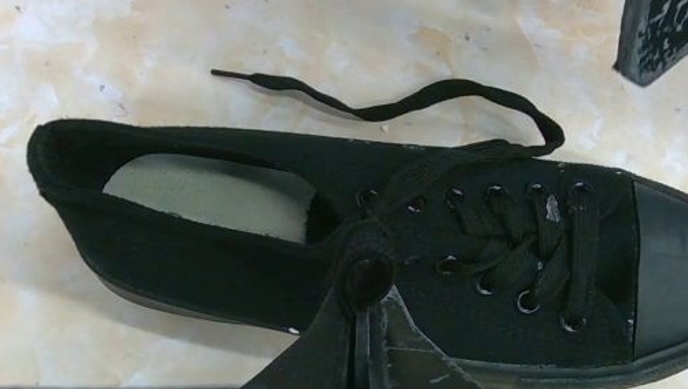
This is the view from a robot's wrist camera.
Query: For my depth test, please say which of the surface at column 102, row 24 and the surface at column 155, row 384 is the farther object.
[A] the surface at column 102, row 24 [B] the surface at column 155, row 384
Result: A
Query: Which is closer to the camera if you compare the surface at column 320, row 194 and the surface at column 205, row 380?
[A] the surface at column 320, row 194 [B] the surface at column 205, row 380
Result: A
Query: In terms of depth, which comes first from the camera: the surface at column 570, row 250 or the surface at column 592, row 156?
[A] the surface at column 570, row 250 [B] the surface at column 592, row 156
Result: A
Query: What's the depth of the surface at column 585, row 32 in this frame?
[A] 286 millimetres [B] 583 millimetres
Result: A
